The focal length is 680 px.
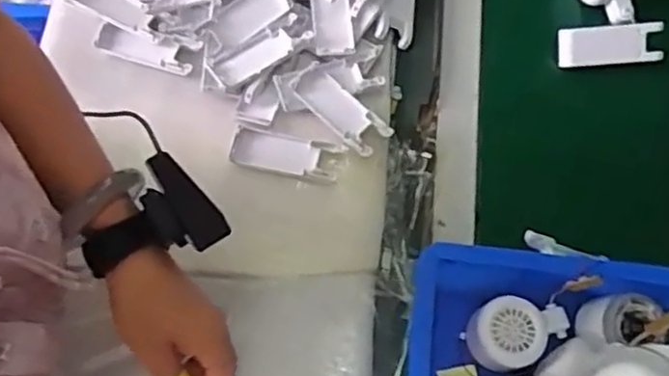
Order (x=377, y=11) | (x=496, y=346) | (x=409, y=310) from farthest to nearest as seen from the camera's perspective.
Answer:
(x=377, y=11) → (x=409, y=310) → (x=496, y=346)

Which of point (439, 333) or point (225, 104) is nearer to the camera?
point (439, 333)

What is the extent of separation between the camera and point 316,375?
587 mm

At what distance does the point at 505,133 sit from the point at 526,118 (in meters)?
0.03

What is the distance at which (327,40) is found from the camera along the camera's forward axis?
670 millimetres

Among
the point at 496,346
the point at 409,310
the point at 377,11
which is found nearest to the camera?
the point at 496,346

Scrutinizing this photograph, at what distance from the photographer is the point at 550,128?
0.75 meters

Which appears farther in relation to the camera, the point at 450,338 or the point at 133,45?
the point at 133,45

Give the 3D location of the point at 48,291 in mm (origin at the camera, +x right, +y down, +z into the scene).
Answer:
(-158, 57, 374)

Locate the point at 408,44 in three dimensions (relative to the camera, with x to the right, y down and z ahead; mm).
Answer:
(77, -149, 703)

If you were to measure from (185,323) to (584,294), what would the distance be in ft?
1.15

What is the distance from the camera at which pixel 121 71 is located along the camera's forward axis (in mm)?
675

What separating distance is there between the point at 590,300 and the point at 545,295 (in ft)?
0.14

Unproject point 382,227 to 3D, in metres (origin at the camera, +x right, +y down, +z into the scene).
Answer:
(0.045, 0.036, 0.629)

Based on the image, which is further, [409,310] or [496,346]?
[409,310]

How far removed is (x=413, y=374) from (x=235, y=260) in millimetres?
187

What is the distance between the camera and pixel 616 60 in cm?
69.4

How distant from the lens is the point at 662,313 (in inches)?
22.01

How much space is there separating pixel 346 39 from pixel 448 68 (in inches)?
4.38

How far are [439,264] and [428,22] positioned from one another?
0.921ft

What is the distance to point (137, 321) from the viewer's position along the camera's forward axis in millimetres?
441

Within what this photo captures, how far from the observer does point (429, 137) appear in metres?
0.66

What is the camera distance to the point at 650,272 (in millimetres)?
556
